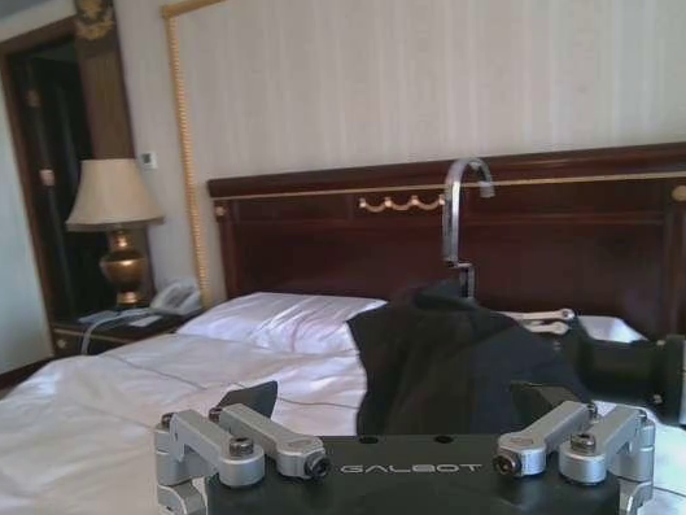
**Depth estimate for the spot at pixel column 252, row 171, please. Answer in a sentence.**
The z-distance from the camera to the spot at pixel column 252, row 171 is 236 cm.

**How much extra depth does the spot at pixel column 42, row 12 have over the spot at pixel column 52, row 480? Answer in a sentence.**
Depth-wise, the spot at pixel column 42, row 12 exceeds the spot at pixel column 52, row 480 by 192 cm.

**Can you tell if the spot at pixel column 165, row 38 is more than 150 cm away from the camera? (Y/N)**
Y.

**Q: distance between the spot at pixel column 252, row 171 and the spot at pixel column 52, row 480? Answer in a sentence.**
The direct distance between the spot at pixel column 252, row 171 and the spot at pixel column 52, row 480 works out to 157 cm.

**Which is nearer to the camera, would you say: the spot at pixel column 222, row 173 or the spot at pixel column 335, row 397? Answer in a sentence.**
In the depth comparison of the spot at pixel column 222, row 173 and the spot at pixel column 335, row 397, the closer one is the spot at pixel column 335, row 397.

**Check whether the distance from the camera to the spot at pixel column 306, row 205 is below 400 cm. (Y/N)**
Y.

**How far is the spot at pixel column 306, row 205 from the spot at pixel column 42, row 12? Answer in a sentence.**
The straight-line distance between the spot at pixel column 306, row 205 and the spot at pixel column 42, row 12 is 208 cm.

**Can you estimate how far the spot at pixel column 165, row 38 is from the spot at pixel column 335, row 397? Answer in a sentence.**
The actual distance between the spot at pixel column 335, row 397 and the spot at pixel column 165, row 38 is close to 209 cm.

